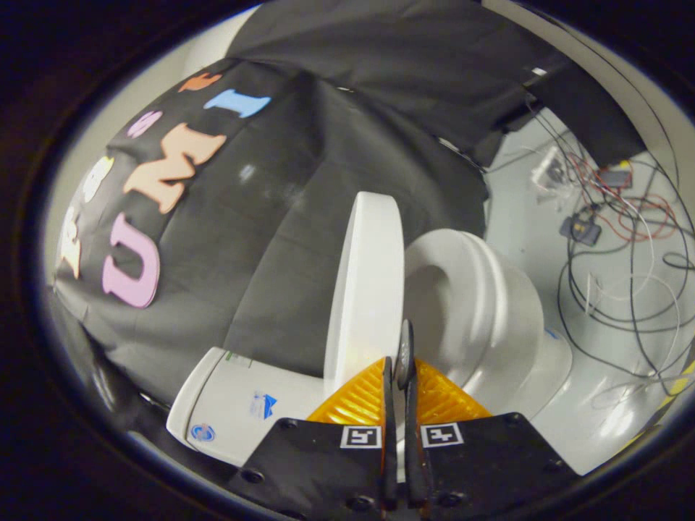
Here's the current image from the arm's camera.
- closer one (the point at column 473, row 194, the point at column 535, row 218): The point at column 535, row 218
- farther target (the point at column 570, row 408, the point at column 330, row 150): The point at column 330, row 150
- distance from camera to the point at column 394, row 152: 73.9 cm
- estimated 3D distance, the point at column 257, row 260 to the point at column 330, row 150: 45.7 cm
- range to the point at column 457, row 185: 79.9 cm
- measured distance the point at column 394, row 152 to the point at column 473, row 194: 36.9 cm
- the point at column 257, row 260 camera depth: 65.1 cm
